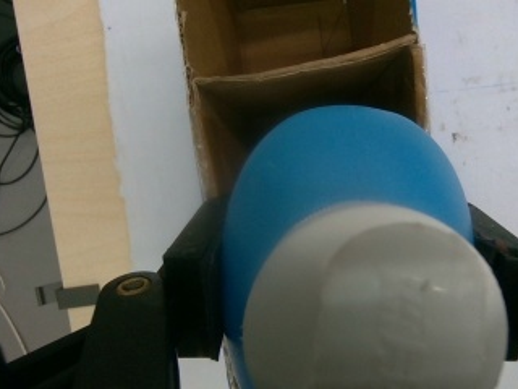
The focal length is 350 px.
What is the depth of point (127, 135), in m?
0.32
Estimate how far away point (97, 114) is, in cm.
33.1
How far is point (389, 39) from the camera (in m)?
0.18
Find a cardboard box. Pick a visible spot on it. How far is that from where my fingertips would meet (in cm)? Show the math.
Where the fingertips would meet: at (329, 218), depth ≈ 11.4 cm
Cardboard box: at (285, 55), depth ≈ 30.0 cm
Ahead = object depth - fingertip depth = 30.0 - 11.4 = 18.6 cm
Right of the fingertips ≈ -2.2 cm
Down from the fingertips ≈ -12.6 cm
Distance = √(ahead² + right² + down²) = √(18.6² + (-2.2)² + (-12.6)²) = 22.6 cm
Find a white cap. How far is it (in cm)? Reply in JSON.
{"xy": [374, 313], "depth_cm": 5.3}
